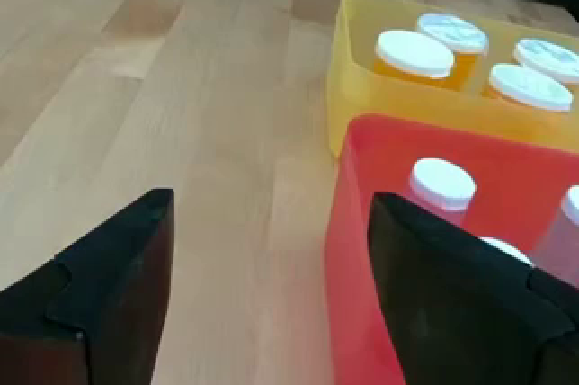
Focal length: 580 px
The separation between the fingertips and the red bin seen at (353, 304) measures five inches.
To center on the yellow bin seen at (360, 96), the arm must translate right.
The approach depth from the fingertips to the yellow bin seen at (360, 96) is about eight inches.
